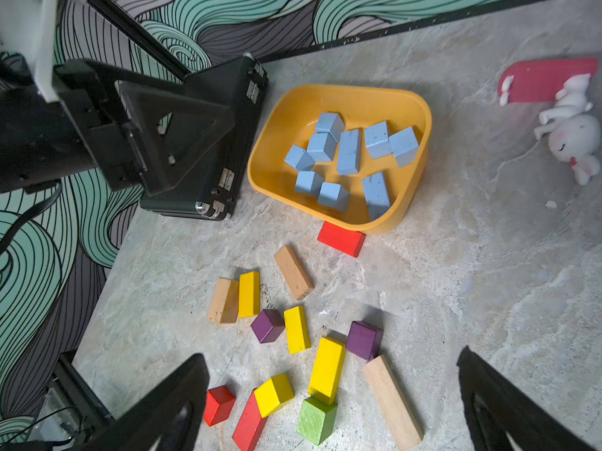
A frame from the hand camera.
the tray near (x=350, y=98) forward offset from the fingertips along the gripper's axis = 32.0 cm
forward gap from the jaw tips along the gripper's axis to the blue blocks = 30.5 cm
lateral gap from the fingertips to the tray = 2.9 cm right
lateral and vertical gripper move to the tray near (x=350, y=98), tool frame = 2.9 cm right, 7.5 cm up
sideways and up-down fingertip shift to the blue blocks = 2.8 cm right, 1.0 cm up
